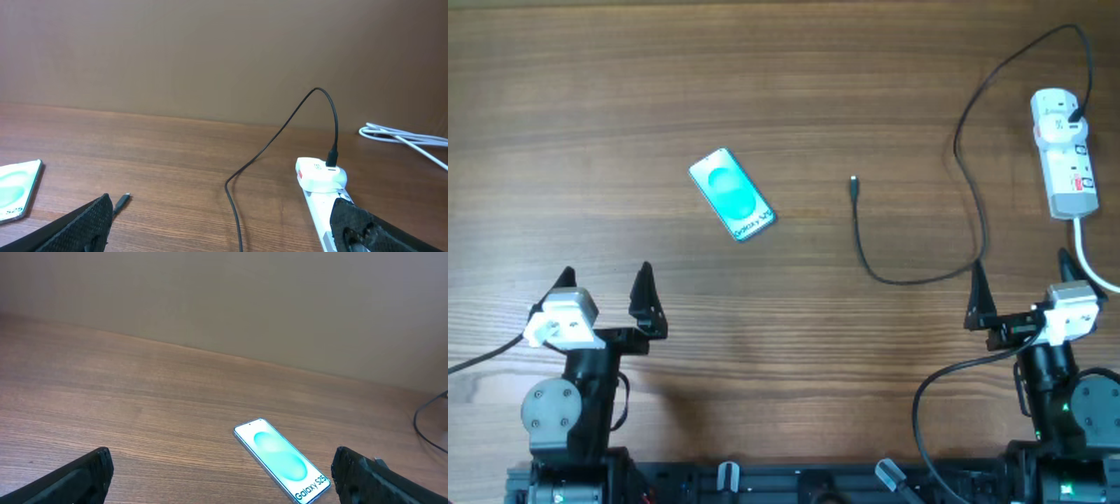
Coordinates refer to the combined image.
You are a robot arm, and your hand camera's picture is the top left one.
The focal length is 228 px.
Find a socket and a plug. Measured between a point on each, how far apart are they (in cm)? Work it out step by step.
Socket: at (321, 209), depth ~ 31.8 cm
Plug: at (123, 201), depth ~ 34.0 cm
Difference across the image ~ 28.9 cm
Depth difference = 34.0 - 31.8 = 2.2 cm
Straight-line distance = sqrt(difference across the image**2 + depth difference**2) = sqrt(28.9**2 + 2.2**2) = 29.0 cm
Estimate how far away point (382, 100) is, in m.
0.56
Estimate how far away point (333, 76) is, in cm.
55.0
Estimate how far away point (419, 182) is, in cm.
42.1
